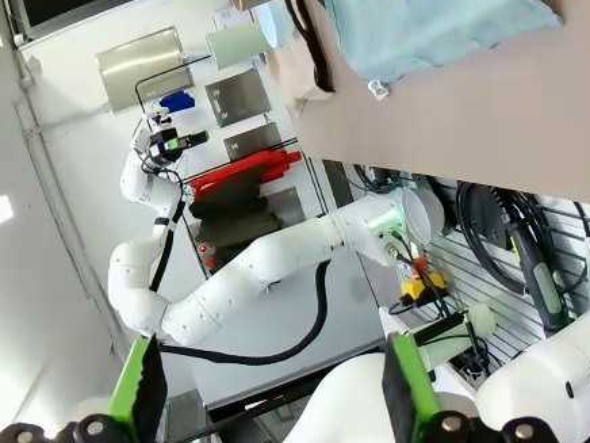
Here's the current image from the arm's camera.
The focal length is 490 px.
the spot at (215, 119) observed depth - 4316 millimeters
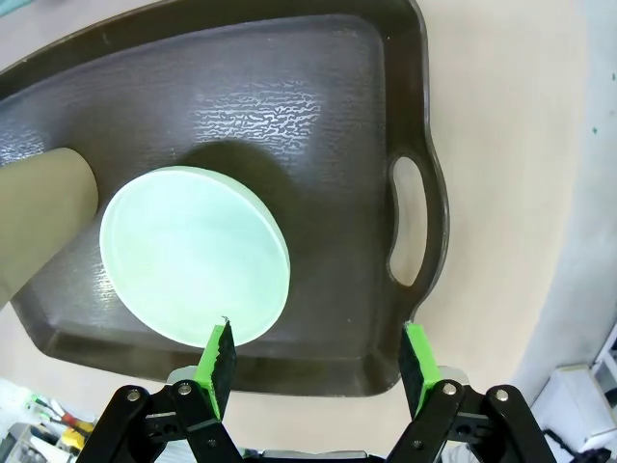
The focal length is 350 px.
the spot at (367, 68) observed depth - 179 millimeters
